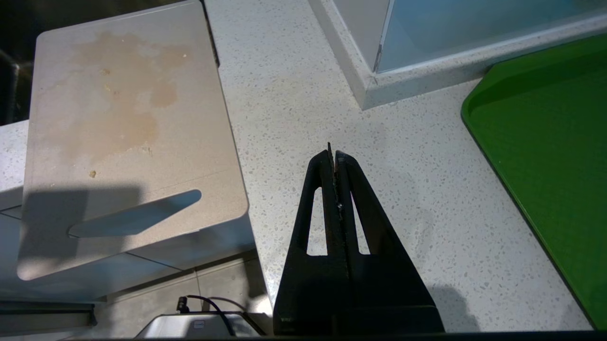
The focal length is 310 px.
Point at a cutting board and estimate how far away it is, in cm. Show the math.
Location: (124, 132)
Edge pixels: (26, 158), (227, 112)
Size in the image = √((227 − 26)² + (158 − 112)²) = 206 px
True size ≈ 25.0 cm
Depth = focal length × true size ÷ size in the image = 310 × 25.0 ÷ 206 = 37.6 cm
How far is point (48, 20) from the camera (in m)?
0.679
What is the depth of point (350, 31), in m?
0.399
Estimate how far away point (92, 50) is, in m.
0.445
